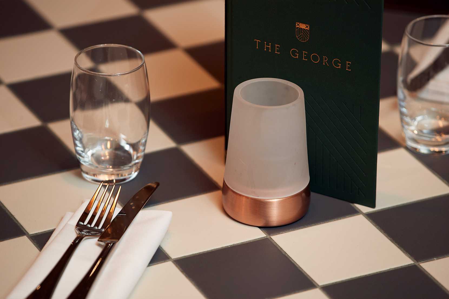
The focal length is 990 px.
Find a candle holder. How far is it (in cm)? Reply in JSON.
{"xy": [266, 154], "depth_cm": 85.9}
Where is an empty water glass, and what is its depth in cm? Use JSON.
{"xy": [109, 111], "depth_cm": 93.9}
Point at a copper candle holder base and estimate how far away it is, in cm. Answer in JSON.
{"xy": [265, 207], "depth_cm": 88.4}
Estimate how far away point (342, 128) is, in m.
0.91
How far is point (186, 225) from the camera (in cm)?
90.3
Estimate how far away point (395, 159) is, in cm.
99.7
